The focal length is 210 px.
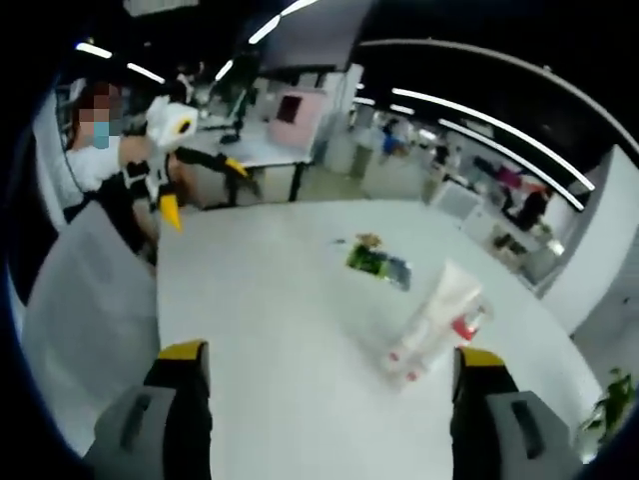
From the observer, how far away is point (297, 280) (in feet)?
1.33

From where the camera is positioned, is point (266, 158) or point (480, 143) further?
point (480, 143)

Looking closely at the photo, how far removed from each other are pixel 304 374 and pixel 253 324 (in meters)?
0.11

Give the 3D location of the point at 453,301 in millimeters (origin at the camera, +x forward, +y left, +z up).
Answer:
(235, -155, -65)

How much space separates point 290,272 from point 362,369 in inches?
9.14

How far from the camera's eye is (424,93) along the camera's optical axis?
3.09m

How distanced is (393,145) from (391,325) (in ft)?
9.39

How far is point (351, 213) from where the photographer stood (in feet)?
2.38

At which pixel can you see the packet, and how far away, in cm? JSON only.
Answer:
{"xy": [377, 263], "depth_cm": 51.9}

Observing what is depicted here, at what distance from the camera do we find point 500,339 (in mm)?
390

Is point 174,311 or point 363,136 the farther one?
point 363,136

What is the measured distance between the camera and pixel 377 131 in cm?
285.4

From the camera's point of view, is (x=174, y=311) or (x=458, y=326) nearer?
(x=458, y=326)

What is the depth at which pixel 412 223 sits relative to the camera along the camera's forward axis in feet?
2.67

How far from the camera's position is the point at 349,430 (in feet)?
0.66

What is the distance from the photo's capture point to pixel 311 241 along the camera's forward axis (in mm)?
524

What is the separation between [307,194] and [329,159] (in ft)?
4.88

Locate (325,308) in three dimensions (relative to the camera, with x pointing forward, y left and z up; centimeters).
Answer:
(37.0, 1.1, -10.4)
